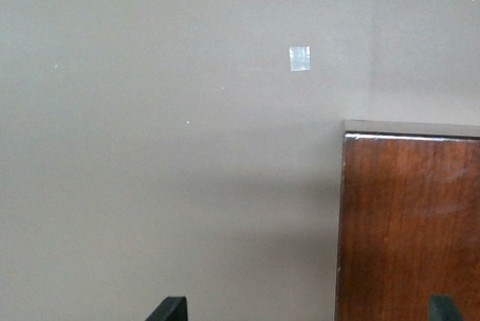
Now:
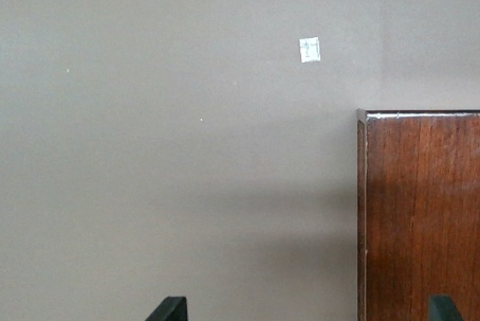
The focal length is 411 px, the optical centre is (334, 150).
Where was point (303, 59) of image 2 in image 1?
[293, 68]
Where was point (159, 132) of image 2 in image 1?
[145, 133]
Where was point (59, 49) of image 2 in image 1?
[49, 44]
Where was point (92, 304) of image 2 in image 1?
[71, 300]
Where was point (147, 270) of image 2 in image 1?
[127, 269]
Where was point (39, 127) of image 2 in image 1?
[25, 121]
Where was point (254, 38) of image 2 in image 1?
[244, 44]
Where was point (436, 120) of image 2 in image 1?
[413, 143]
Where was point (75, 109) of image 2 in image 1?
[62, 105]
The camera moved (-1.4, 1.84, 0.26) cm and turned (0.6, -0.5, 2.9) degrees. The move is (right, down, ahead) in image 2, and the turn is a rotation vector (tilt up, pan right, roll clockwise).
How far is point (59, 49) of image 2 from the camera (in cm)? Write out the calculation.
Same point in image 1: (49, 44)
Lens distortion: small
Corrected for the turn = (49, 44) rotated by (-0.6, 0.5, -2.9) degrees = (50, 64)
Shift in y = 64 - 49 = 15 px
Pixels from centre = 64 - 150 = -86 px
Depth = (focal length * move down - pixels from centre * move ahead) / shift = (411 * 1.84 - (-86) * 0.26) / 15 = (756.24 - (-22.36)) / 15 = 778.6 / 15 = 51.9 cm
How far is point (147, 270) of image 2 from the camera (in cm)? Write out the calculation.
Same point in image 1: (127, 269)
Lens distortion: small
Corrected for the turn = (127, 269) rotated by (-0.6, 0.5, -2.9) degrees = (137, 283)
Shift in y = 283 - 270 = 13 px
Pixels from centre = 283 - 150 = 133 px
Depth = (focal length * move down - pixels from centre * move ahead) / shift = (411 * 1.84 - 133 * 0.26) / 13 = (756.24 - 34.58) / 13 = 721.66 / 13 = 55.5 cm
